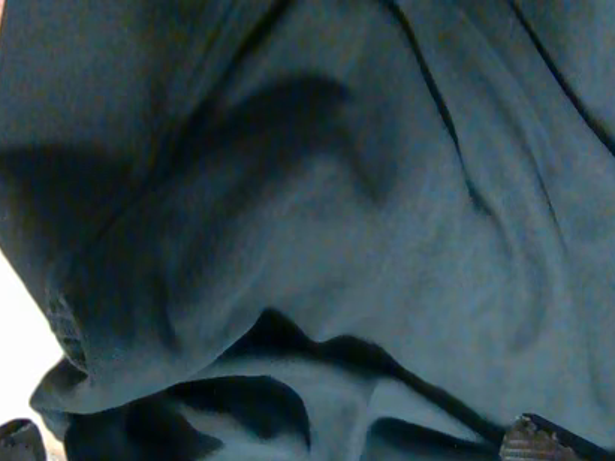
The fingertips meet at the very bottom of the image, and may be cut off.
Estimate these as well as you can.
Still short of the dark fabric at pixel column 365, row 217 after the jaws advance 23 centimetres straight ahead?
no

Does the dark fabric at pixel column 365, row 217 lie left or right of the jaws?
right

